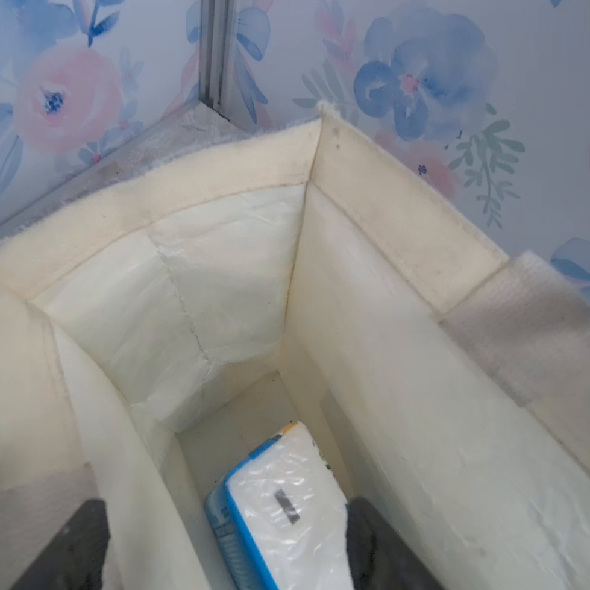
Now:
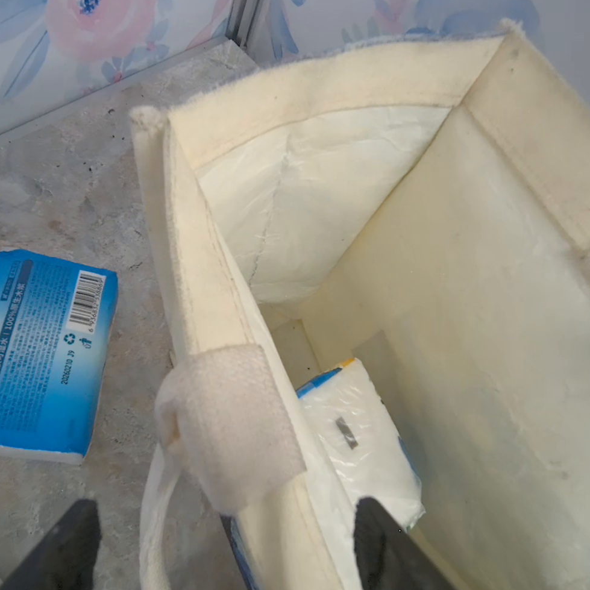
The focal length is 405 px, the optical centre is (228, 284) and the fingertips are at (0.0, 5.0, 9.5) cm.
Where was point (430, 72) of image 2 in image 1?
[263, 160]
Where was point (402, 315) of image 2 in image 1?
[330, 376]
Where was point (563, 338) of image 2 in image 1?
[448, 404]
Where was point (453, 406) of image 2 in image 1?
[384, 471]
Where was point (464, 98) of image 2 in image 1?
[309, 175]
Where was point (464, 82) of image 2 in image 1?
[303, 162]
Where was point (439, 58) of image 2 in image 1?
[264, 148]
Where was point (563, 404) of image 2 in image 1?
[463, 475]
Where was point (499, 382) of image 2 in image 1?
[411, 449]
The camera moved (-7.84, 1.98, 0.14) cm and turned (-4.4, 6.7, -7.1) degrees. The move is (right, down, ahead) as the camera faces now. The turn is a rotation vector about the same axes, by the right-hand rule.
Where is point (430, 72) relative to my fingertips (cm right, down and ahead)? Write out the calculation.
In image 1: (263, 160)
Lens distortion: small
With the camera's turn undone = (263, 160) rotated by (4.4, -6.7, 7.1) degrees = (233, 128)
Disparity in x = 233 - 430 = -197 px
Pixels from centre = 233 - 228 = 5 px
Depth = (focal length * move right - pixels from centre * move ahead) / disparity = (405 * (-7.84) - 5 * 0.14) / (-197) = (-3175.2 - 0.7) / (-197) = -3175.9 / (-197) = 16.1 cm
Right of the camera: about 8.0 cm
Down from the camera: about -7.9 cm
Offset = (right, down, depth) - fingertips = (8.0, -7.9, 16.1) - (0.0, 5.0, 9.5) = (8.0, -12.9, 6.6) cm
Between the fingers? no
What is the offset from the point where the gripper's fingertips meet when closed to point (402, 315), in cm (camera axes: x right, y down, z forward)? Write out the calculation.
In image 1: (330, 376)
Lens distortion: small
With the camera's turn undone = (330, 376) rotated by (4.4, -6.7, 7.1) degrees = (270, 351)
Disparity in x = 270 - 402 = -132 px
Pixels from centre = 270 - 228 = 42 px
Depth = (focal length * move right - pixels from centre * move ahead) / disparity = (405 * (-7.84) - 42 * 0.14) / (-132) = (-3175.2 - 5.88) / (-132) = -3181.08 / (-132) = 24.1 cm
Right of the camera: about 10.4 cm
Down from the camera: about 1.7 cm
Offset = (right, down, depth) - fingertips = (10.4, 1.7, 24.1) - (0.0, 5.0, 9.5) = (10.4, -3.3, 14.6) cm
Between the fingers? no
